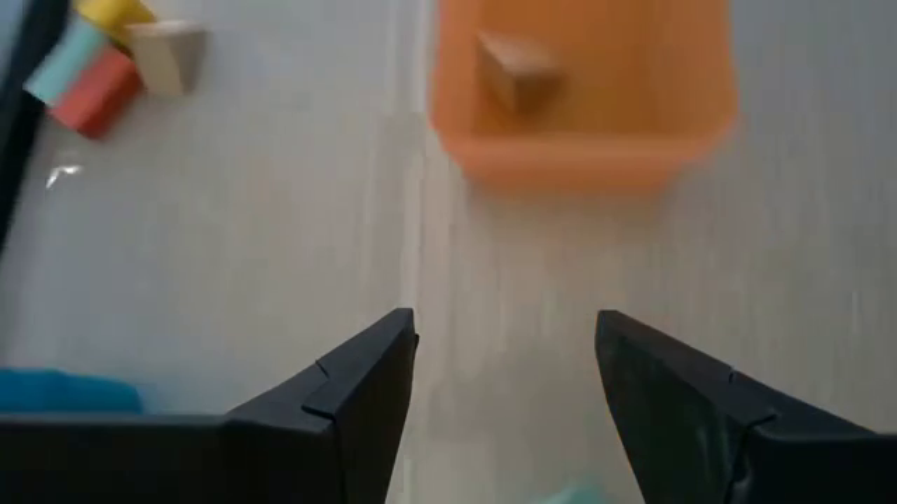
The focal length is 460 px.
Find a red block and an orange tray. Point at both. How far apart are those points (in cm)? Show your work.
Red block: pixel (88, 109), depth ≈ 29.5 cm
Orange tray: pixel (639, 114), depth ≈ 25.3 cm
Gap in the image plane ≈ 34.4 cm
Depth gap = 29.5 - 25.3 = 4.2 cm
Straight-line distance = √(gap in the image plane² + depth gap²) = √(34.4² + 4.2²) = 34.7 cm
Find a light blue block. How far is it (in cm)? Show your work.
Location: (81, 42)
Edges: (39, 98), (93, 26)
Size in pixels = √((93 - 39)² + (98 - 26)²) = 90 px
Real size ≈ 6.1 cm
Distance = focal length × real size / size in pixels = 460 × 6.1 / 90 = 31.2 cm
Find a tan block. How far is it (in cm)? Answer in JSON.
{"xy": [166, 41], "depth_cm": 28.6}
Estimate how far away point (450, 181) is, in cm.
26.3
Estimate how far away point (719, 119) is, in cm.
18.2
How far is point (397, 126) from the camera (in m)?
0.276
